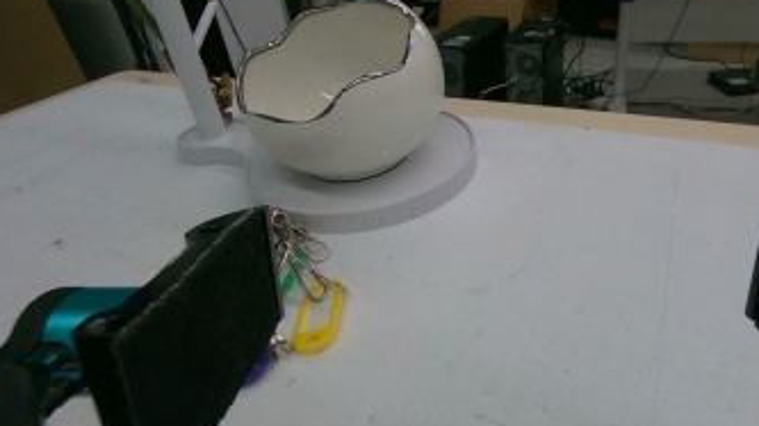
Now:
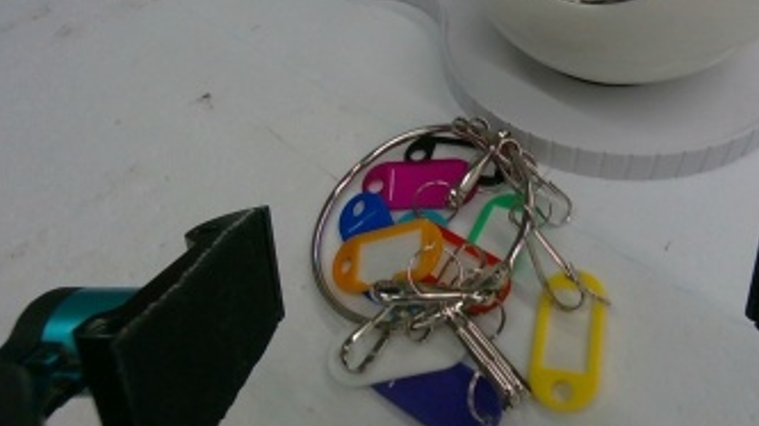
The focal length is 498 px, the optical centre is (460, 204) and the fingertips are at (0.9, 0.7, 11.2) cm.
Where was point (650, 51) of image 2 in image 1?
[357, 144]
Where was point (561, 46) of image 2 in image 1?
[312, 156]
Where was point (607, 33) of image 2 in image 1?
[330, 138]
